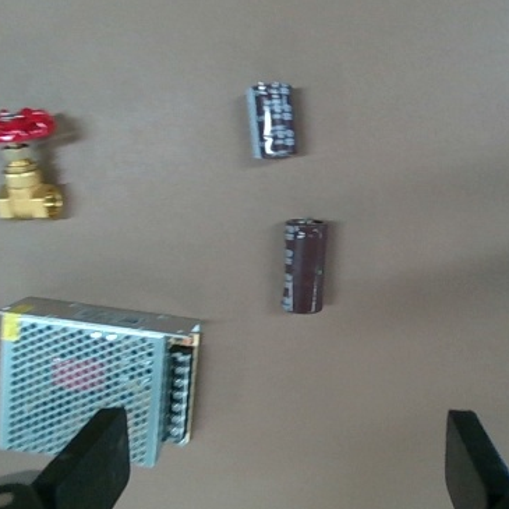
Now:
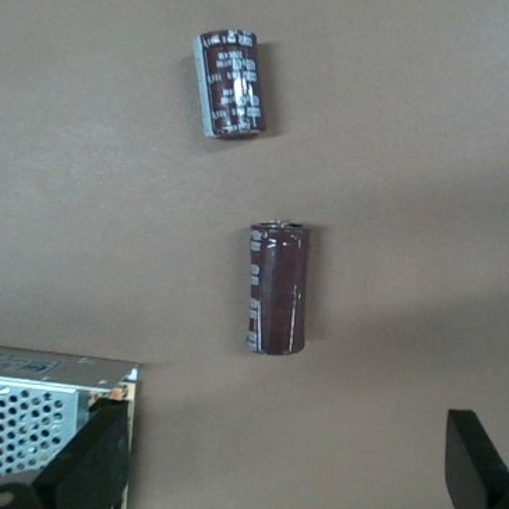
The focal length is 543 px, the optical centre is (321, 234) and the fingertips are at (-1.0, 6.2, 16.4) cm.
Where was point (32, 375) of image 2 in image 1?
[131, 326]
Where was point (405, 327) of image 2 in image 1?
[396, 295]
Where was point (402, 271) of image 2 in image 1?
[394, 253]
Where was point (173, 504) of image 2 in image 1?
[225, 422]
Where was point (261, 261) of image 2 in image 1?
[293, 247]
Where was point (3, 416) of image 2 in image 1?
[111, 353]
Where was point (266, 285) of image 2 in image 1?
[297, 264]
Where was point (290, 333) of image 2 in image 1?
[313, 299]
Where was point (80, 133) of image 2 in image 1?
[160, 152]
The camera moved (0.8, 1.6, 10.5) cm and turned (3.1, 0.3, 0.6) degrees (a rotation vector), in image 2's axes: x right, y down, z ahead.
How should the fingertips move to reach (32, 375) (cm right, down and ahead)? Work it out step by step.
Same point in image 1: (131, 326)
Lens distortion: small
Corrected for the turn = (131, 326) rotated by (-3.1, -0.3, -0.6) degrees = (127, 359)
Parallax in x = 127 - 32 = 95 px
Pixels from centre = 127 - 321 = -194 px
Depth = (focal length * move right - pixels from centre * move ahead) / parallax = (543 * 0.8 - (-194) * 10.5) / 95 = (434.4 - (-2037)) / 95 = 2471.4 / 95 = 26.0 cm
Right of the camera ≈ -14.0 cm
Down from the camera ≈ 6.8 cm
Offset = (right, down, depth) - fingertips = (-14.0, 6.8, 26.0) - (-1.0, 6.2, 16.4) = (-13.0, 0.6, 9.6) cm
Would closing now pinch that exact spot? no
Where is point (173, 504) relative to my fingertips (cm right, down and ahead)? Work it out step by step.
Same point in image 1: (225, 422)
Lens distortion: small
Corrected for the turn = (225, 422) rotated by (-3.1, -0.3, -0.6) degrees = (222, 457)
Parallax in x = 222 - 173 = 49 px
Pixels from centre = 222 - 321 = -99 px
Depth = (focal length * move right - pixels from centre * move ahead) / parallax = (543 * 0.8 - (-99) * 10.5) / 49 = (434.4 - (-1039.5)) / 49 = 1473.9 / 49 = 30.1 cm
Right of the camera ≈ -8.2 cm
Down from the camera ≈ 15.2 cm
Offset = (right, down, depth) - fingertips = (-8.2, 15.2, 30.1) - (-1.0, 6.2, 16.4) = (-7.2, 9.0, 13.7) cm
Would closing now pinch that exact spot? no
